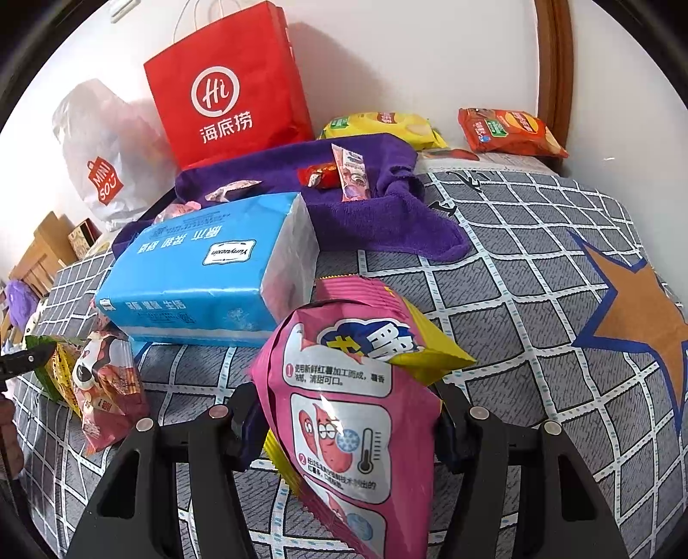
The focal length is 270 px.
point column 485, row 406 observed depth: 4.1 in
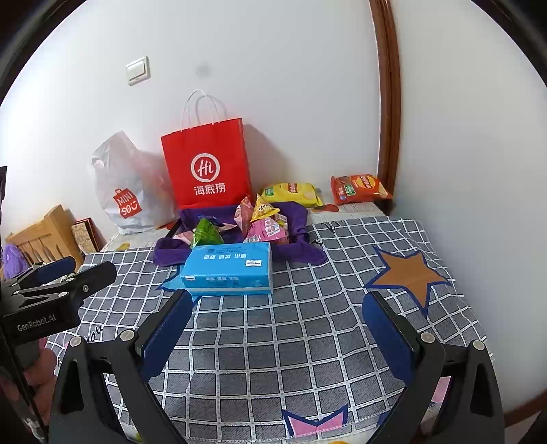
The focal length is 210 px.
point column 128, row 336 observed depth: 2.4 in
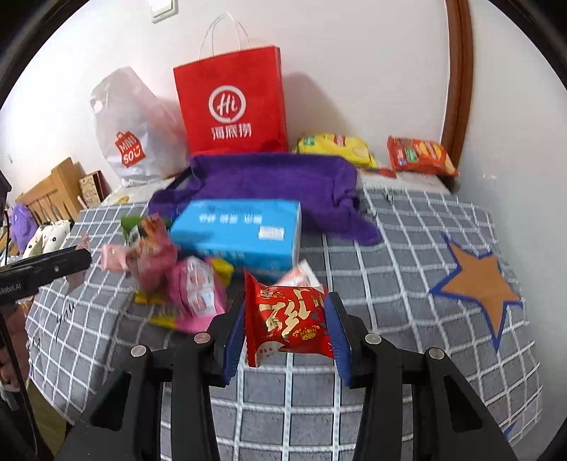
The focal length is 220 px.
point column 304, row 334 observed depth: 4.3 in
